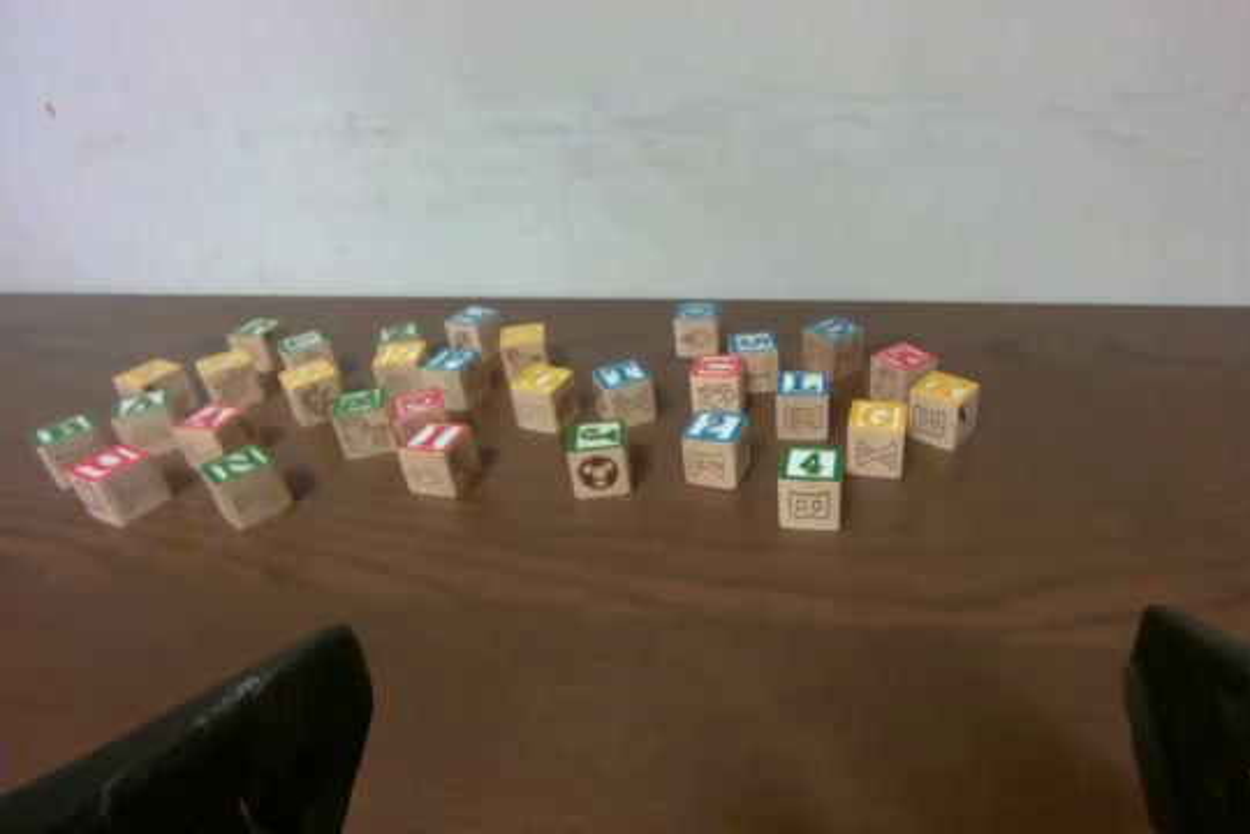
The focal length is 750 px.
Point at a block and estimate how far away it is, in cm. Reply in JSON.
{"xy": [811, 483], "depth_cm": 36.2}
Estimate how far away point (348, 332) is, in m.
0.613
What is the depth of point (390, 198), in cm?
63.1
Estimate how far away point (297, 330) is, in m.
0.623
